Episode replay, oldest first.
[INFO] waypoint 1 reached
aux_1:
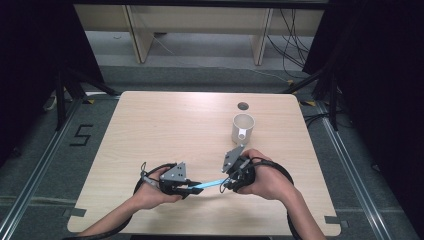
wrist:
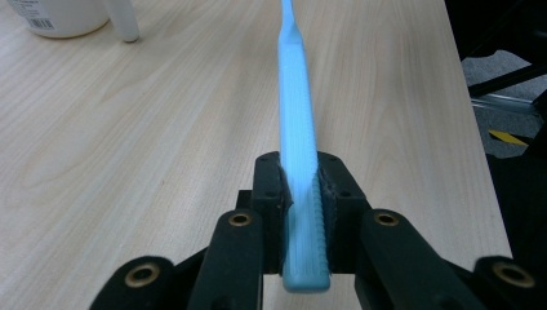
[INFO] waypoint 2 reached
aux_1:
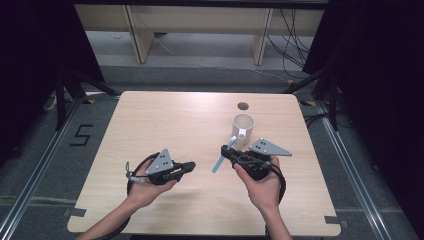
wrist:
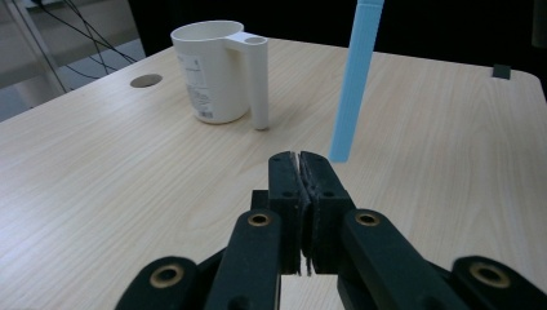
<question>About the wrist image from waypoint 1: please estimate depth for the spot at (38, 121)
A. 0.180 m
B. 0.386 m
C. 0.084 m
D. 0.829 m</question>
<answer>A. 0.180 m</answer>
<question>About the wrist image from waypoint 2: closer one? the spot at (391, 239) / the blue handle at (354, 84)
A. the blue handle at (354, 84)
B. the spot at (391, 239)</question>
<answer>B. the spot at (391, 239)</answer>
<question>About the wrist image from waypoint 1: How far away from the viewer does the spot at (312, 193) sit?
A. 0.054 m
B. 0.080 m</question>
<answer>B. 0.080 m</answer>
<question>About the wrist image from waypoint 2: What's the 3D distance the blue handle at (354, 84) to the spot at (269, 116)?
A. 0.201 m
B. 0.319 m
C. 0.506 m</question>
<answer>A. 0.201 m</answer>
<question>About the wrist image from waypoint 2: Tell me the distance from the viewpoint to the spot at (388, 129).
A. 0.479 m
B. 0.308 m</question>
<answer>B. 0.308 m</answer>
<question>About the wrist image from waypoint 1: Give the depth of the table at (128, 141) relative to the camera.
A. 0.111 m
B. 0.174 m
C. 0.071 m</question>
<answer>B. 0.174 m</answer>
